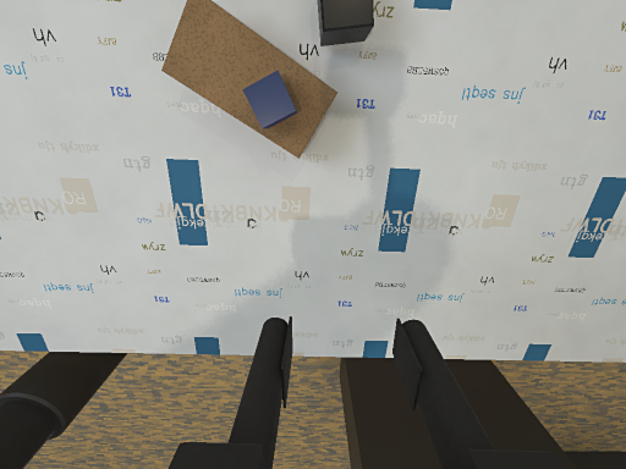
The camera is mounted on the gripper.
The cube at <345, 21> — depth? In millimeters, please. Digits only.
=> 175
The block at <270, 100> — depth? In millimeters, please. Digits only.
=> 165
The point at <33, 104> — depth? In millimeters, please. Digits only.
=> 221
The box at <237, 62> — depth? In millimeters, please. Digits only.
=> 178
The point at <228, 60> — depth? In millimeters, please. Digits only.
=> 177
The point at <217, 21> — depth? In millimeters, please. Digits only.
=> 169
